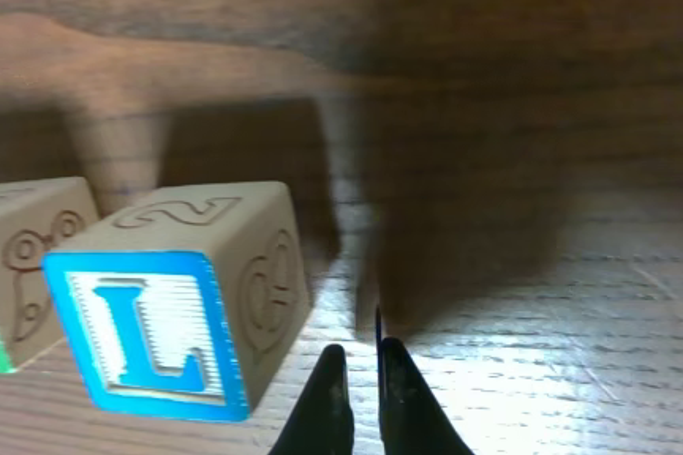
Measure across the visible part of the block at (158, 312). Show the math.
Real size ≈ 4.1 cm
Edge pixels: (66, 329), (305, 285)
Apparent size = √((305 - 66)² + (329 - 285)²) = 243 px
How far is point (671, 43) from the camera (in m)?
0.073
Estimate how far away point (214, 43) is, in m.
0.091
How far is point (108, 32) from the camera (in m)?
0.096
